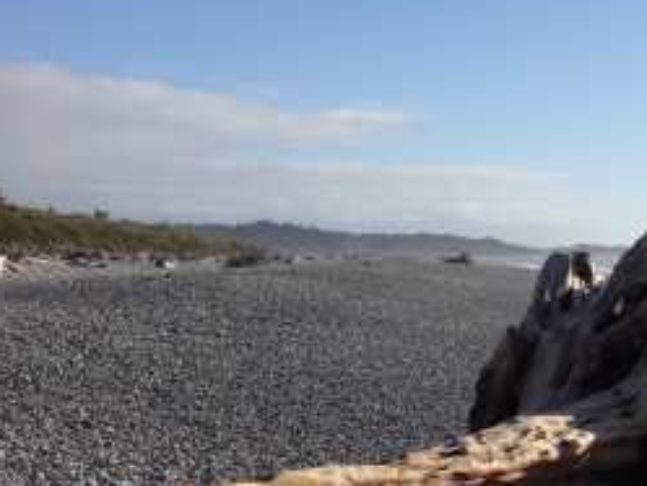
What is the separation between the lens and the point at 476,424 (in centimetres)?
752

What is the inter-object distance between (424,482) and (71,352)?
742 centimetres

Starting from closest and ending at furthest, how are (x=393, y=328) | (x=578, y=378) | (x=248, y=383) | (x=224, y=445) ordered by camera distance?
(x=578, y=378)
(x=224, y=445)
(x=248, y=383)
(x=393, y=328)

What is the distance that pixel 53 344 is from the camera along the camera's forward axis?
12.3m

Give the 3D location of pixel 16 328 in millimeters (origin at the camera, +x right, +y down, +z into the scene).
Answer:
(-3064, 883, 12926)

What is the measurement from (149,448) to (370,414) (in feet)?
8.23

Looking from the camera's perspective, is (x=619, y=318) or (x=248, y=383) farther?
(x=248, y=383)

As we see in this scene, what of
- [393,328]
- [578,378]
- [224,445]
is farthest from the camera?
[393,328]

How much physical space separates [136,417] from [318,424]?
1427 mm

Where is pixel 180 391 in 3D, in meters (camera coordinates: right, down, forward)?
(-1.24, 1.30, 10.97)

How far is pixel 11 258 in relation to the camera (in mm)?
22779

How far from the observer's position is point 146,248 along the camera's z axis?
113 ft

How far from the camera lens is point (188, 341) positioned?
13420 mm

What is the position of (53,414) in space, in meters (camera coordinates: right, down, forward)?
(-2.00, 1.29, 9.49)

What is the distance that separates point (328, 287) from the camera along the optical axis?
19441 mm

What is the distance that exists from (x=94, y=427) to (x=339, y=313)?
768 cm

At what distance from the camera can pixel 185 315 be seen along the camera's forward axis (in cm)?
1494

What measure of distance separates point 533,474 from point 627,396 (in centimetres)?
96

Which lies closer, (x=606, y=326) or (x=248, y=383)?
(x=606, y=326)

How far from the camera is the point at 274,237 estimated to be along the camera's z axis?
7545cm

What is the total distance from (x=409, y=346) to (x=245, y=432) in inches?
212

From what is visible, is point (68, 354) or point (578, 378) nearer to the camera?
point (578, 378)

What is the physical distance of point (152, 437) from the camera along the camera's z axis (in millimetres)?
9022
